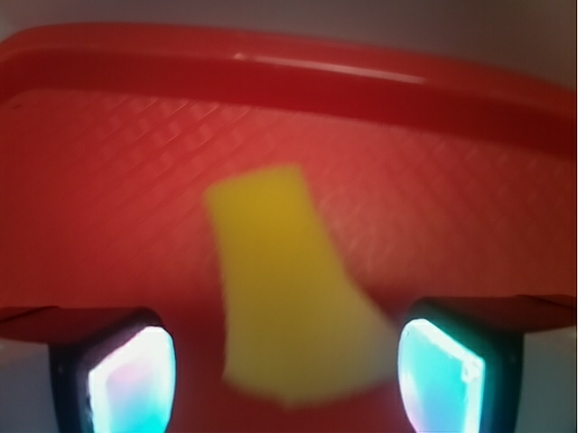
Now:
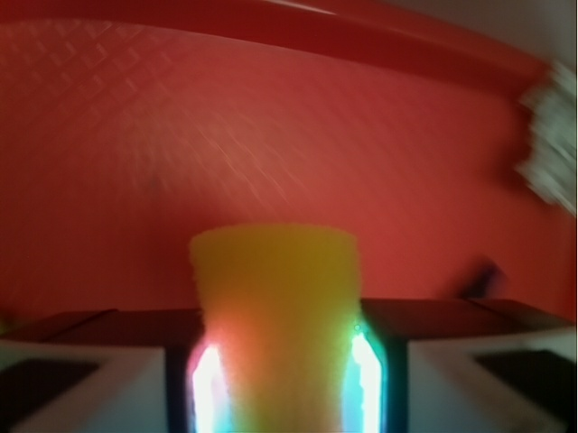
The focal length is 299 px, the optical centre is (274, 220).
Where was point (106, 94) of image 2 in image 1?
[173, 172]
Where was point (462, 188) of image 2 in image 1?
out of view
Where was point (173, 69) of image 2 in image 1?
[245, 149]
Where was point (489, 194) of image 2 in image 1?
out of view
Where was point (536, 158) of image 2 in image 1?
out of view
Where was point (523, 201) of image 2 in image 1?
out of view
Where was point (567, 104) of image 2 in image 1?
out of view
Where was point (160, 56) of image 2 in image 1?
[232, 135]
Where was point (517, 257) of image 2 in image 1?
out of view
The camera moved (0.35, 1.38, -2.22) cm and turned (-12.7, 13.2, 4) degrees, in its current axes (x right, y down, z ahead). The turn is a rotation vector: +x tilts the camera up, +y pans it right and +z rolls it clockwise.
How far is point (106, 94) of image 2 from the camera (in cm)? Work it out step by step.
Match in image 1: (173, 172)
Lens distortion: too large to triangulate
Depth ≈ 12.1 cm
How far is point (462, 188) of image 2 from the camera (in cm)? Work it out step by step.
Match in image 1: out of view, so can't triangulate
Depth ≈ 16.8 cm
